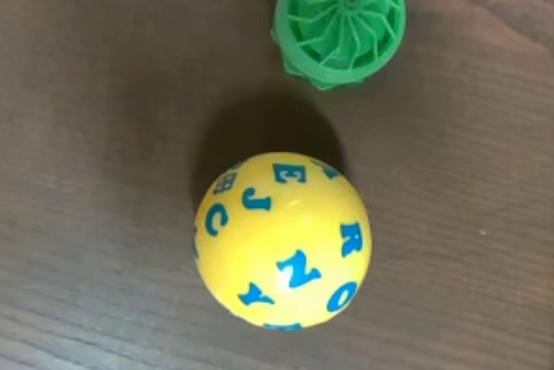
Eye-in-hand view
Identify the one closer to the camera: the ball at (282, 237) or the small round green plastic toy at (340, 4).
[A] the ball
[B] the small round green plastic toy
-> A
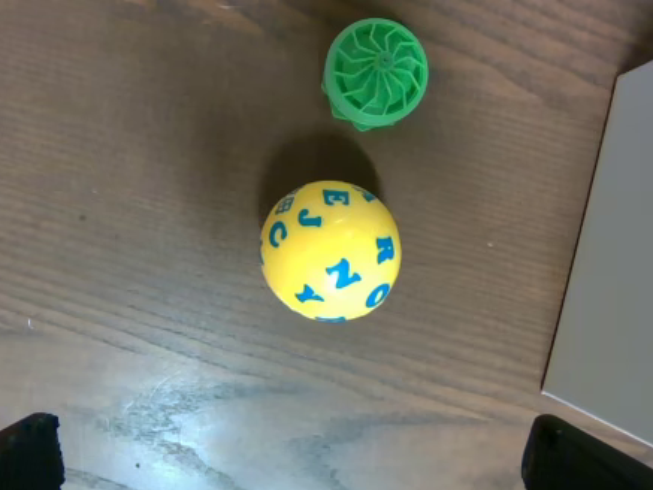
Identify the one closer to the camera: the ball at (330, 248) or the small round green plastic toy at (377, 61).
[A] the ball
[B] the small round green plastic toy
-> A
